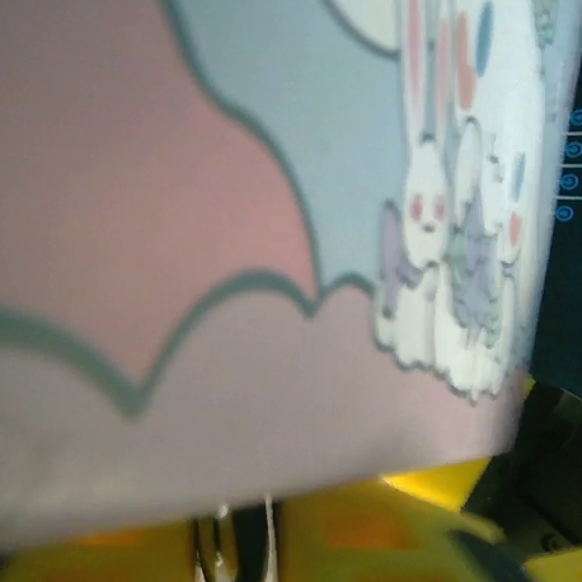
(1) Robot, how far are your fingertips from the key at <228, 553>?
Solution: 21 millimeters
